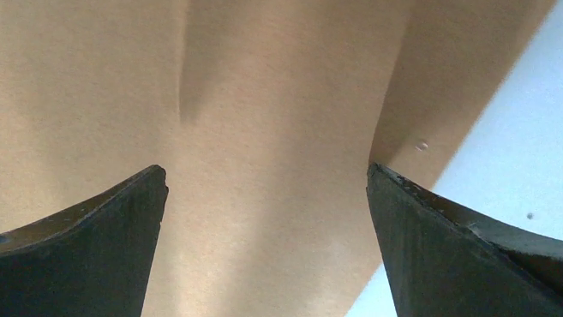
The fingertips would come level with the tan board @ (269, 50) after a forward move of 2.7cm.
